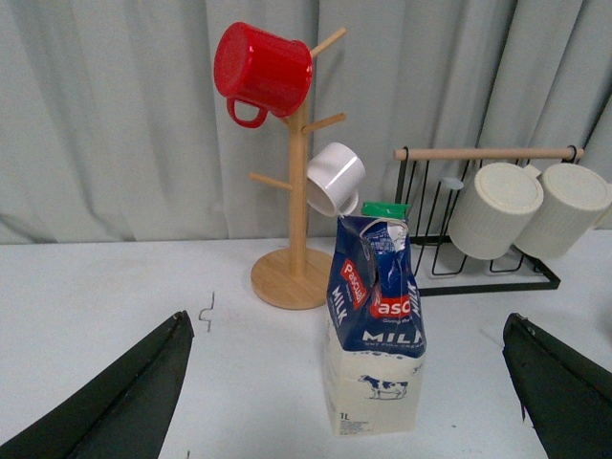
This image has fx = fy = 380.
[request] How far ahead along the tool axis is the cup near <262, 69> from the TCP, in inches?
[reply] 11.1 in
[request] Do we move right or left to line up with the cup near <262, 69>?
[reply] Left
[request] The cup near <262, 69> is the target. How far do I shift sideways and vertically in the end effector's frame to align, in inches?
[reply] Left by 1.8 in, up by 1.1 in
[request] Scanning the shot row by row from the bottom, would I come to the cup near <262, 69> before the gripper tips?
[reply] No
